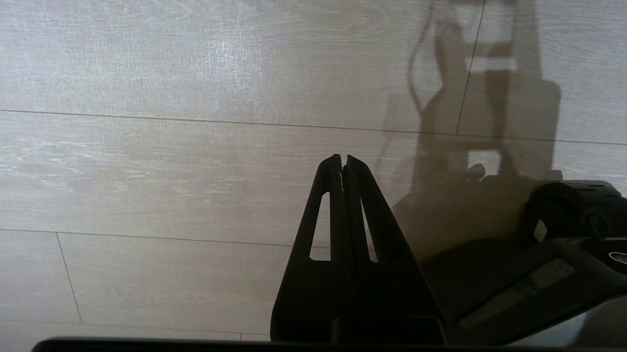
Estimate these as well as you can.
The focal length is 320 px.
- Work out how far the point at (234, 225) is from the camera's viewpoint. Measure in inches. Format: JSON
- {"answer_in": 19.8}
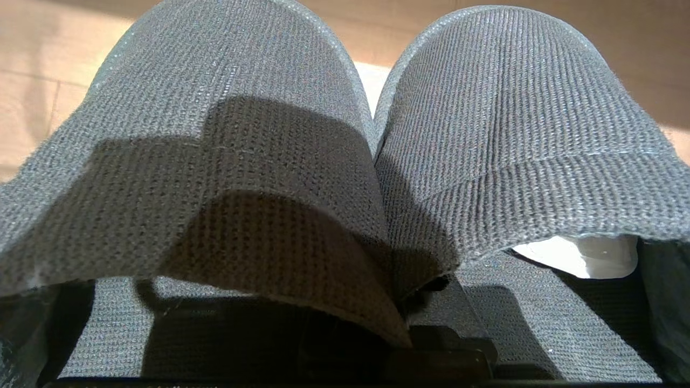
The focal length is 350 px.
- Work out how far the point at (42, 40) is from the camera's viewpoint. Measure in inches. Format: JSON
- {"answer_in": 21.4}
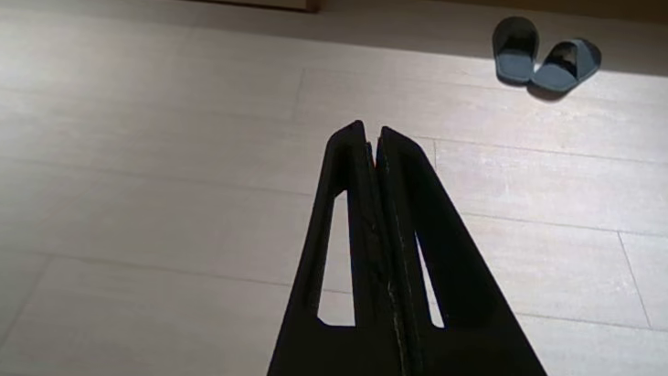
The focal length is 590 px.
- Work out how far the point at (377, 79) is from the camera's viewpoint. Measure in inches. Format: JSON
- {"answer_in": 51.0}
